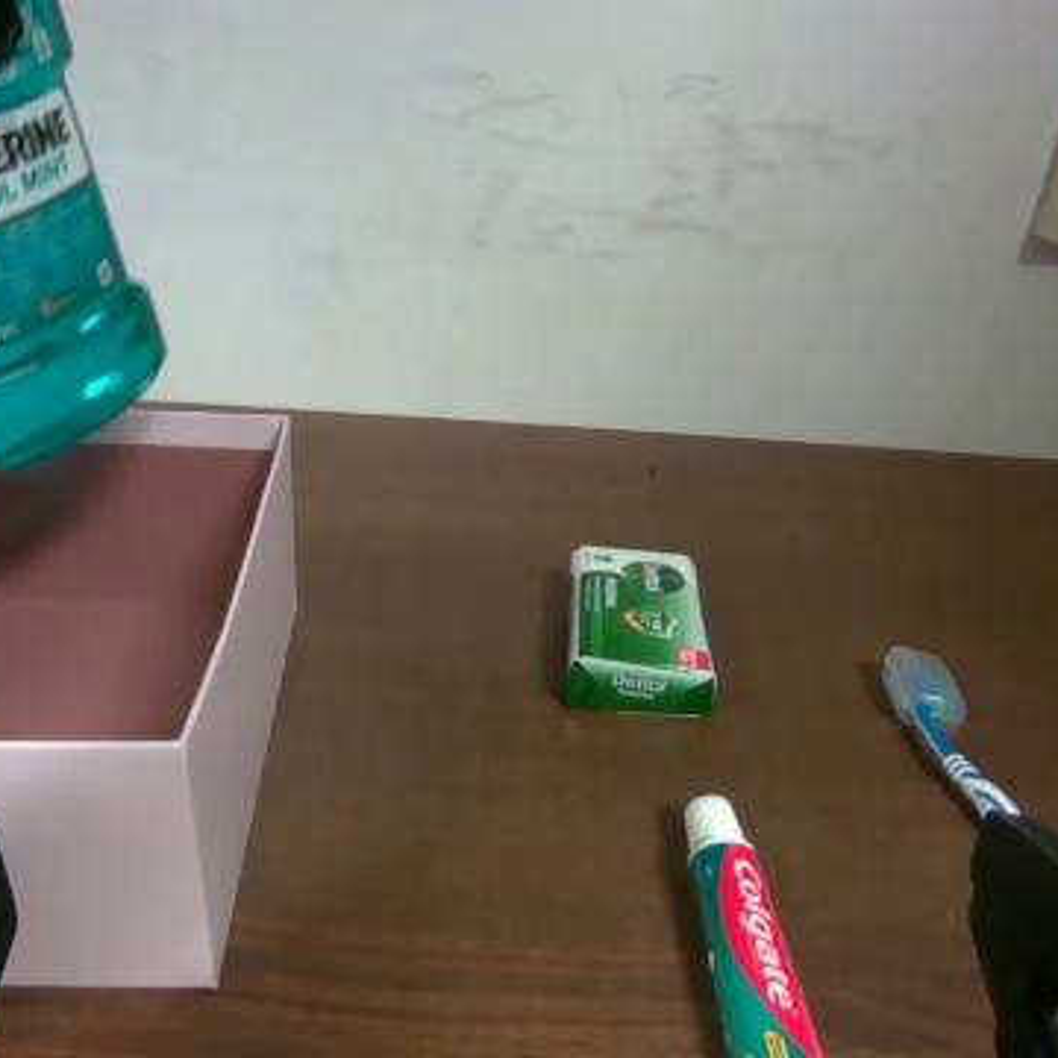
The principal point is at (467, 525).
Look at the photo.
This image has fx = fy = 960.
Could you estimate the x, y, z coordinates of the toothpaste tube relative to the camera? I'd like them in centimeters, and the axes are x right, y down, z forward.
[7.8, 12.1, 25.8]
